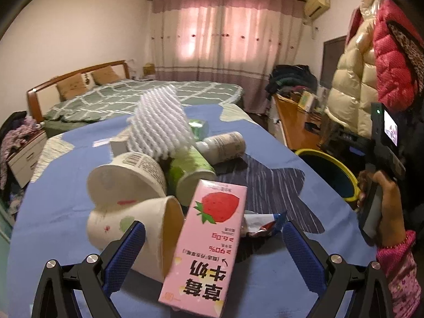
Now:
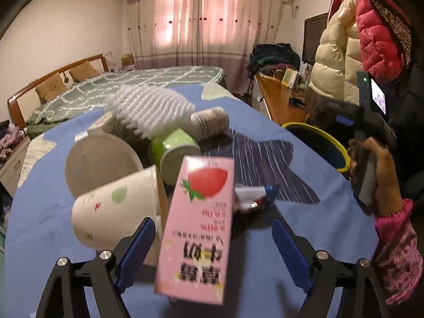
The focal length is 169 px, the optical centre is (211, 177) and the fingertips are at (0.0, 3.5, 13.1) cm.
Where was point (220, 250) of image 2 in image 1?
[224, 270]
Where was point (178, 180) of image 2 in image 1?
[192, 202]
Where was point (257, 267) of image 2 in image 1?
[259, 289]
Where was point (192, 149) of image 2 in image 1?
[207, 174]
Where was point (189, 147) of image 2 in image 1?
[205, 172]
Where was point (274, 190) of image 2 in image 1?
[282, 216]
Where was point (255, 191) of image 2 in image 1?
[264, 217]
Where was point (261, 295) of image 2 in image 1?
[260, 315]
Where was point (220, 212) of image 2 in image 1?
[228, 236]
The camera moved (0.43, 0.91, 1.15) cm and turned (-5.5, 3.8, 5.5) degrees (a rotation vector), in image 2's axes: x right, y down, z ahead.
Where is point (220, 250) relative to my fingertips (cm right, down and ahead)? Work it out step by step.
In image 1: (224, 270)
Lens distortion: too large to triangulate
Depth by eye: about 10.4 cm
Right of the camera: about 0.6 cm
Down from the camera: about 4.8 cm
From the fingertips = (right, down, depth) - fingertips = (0.6, 4.8, 10.4) - (0.0, 3.5, 13.1) = (0.6, 1.3, -2.7) cm
If I closed now, would that point be between the fingertips? maybe
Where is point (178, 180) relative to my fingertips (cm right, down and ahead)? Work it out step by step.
In image 1: (192, 202)
Lens distortion: small
Without the rotation = (192, 202) rotated by (5.5, -3.8, -5.5) degrees = (183, 188)
Disparity in y = 188 - 180 = 8 px, too small to triangulate
Depth by eye: about 14.0 cm
Right of the camera = (x - centre x) * depth / focal length = (178 - 211) * 14.0 / 169 = -2.7 cm
Down from the camera = (y - centre y) * depth / focal length = (180 - 177) * 14.0 / 169 = 0.2 cm
From the fingertips = (right, down, depth) - fingertips = (-2.7, 0.2, 14.0) - (0.0, 3.5, 13.1) = (-2.7, -3.3, 0.9) cm
If I closed now, would that point be between the fingertips? no
